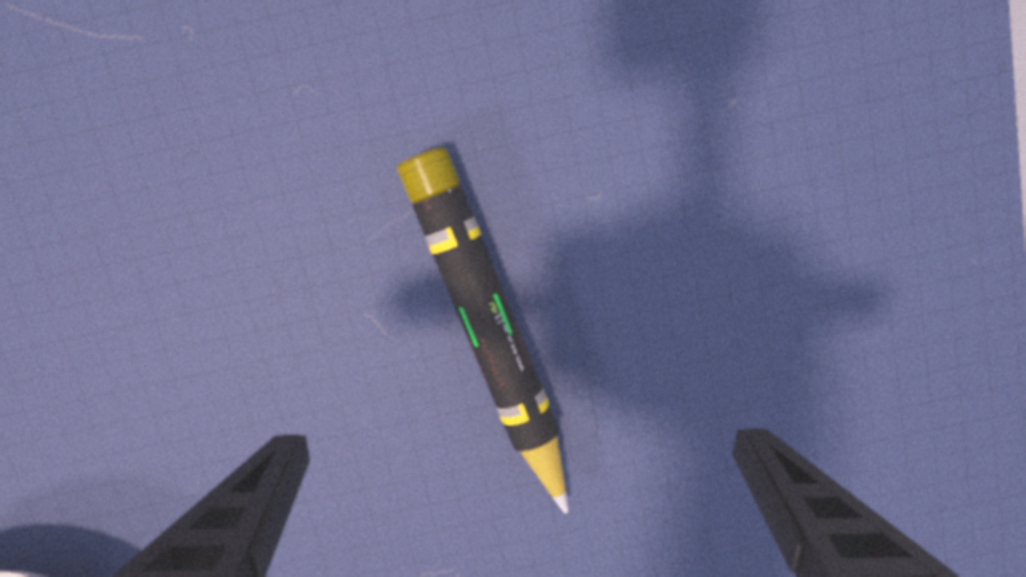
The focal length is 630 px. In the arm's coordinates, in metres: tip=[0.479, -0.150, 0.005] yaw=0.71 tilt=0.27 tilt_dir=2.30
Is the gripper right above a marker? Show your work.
Marker: at (484, 313)
Spot straight below the gripper: (514, 342)
Error right in the image ≈ -0.010 m
Error up in the image ≈ 0.010 m
Image right, in the arm's axes = (cos(yaw), sin(yaw)) = (cos(0.71), sin(0.71)) = (0.758, 0.652)
Image up, in the arm's axes = (-sin(yaw), cos(yaw)) = (-0.652, 0.758)
Move = error right · image right + error up · image up = -0.010 · (0.758, 0.652) + 0.010 · (-0.652, 0.758) = (-0.014, 0.001) m
Target = tip + move = (0.479, -0.150) + (-0.014, 0.001) = (0.465, -0.149) m
Length of the move = √((-0.014)² + 0.001²) = 0.014 m
Lined up (within 0.02 m)? 0.014 < 0.02, so yes
